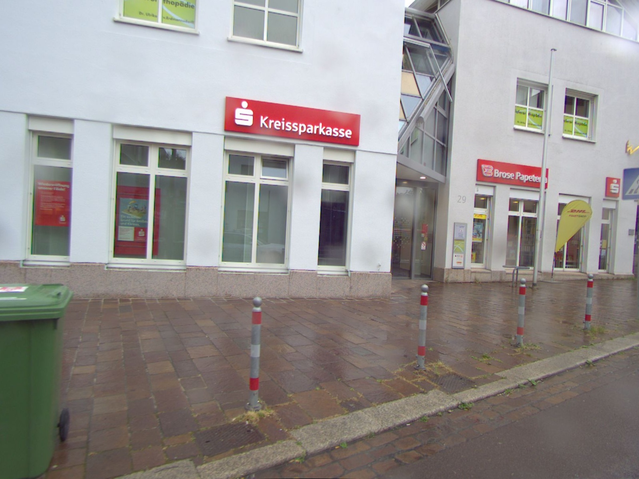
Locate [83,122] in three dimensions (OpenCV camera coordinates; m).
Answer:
(-4.44, -2.11, 7.30)

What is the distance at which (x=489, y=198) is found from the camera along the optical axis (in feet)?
42.8

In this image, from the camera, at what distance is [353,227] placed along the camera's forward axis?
28.7ft

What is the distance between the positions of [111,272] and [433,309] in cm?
937

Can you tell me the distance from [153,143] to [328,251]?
4.23 metres

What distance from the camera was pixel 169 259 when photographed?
7.98 metres

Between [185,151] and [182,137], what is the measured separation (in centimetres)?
28

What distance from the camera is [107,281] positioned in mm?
7458

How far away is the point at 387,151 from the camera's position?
8.94m

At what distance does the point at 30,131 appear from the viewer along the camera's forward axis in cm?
728

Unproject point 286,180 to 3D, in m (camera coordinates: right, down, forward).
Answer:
(-0.71, -1.24, 8.56)

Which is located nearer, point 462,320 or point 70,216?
point 70,216

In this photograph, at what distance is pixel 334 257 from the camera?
30.0ft

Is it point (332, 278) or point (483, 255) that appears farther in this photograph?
point (483, 255)

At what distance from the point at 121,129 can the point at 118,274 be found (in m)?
2.68

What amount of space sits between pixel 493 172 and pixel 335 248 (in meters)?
6.88

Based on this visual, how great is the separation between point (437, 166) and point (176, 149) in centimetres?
809

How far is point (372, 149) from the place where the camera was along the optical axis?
8.86 metres

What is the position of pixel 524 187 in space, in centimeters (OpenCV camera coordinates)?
(693, -168, 1347)

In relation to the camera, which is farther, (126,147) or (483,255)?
(483,255)

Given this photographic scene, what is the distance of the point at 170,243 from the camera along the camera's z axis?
826 centimetres
